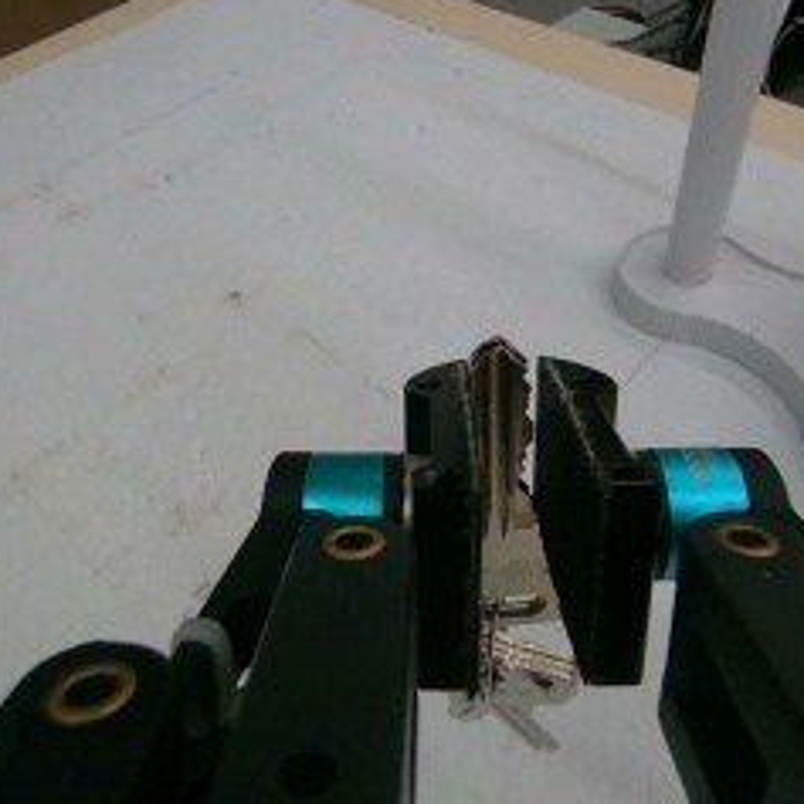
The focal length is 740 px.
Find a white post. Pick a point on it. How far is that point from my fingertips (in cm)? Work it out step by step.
Where the fingertips would meet: at (484, 439), depth ≈ 11.2 cm
White post: at (731, 55), depth ≈ 23.6 cm
Ahead = object depth − fingertip depth = 23.6 − 11.2 = 12.4 cm
Right of the fingertips ≈ 8.9 cm
Down from the fingertips ≈ -11.6 cm
Distance = √(ahead² + right² + down²) = √(12.4² + 8.9² + (-11.6)²) = 19.2 cm
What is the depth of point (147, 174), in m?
0.416
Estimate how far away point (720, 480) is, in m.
0.081
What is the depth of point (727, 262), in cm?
31.0
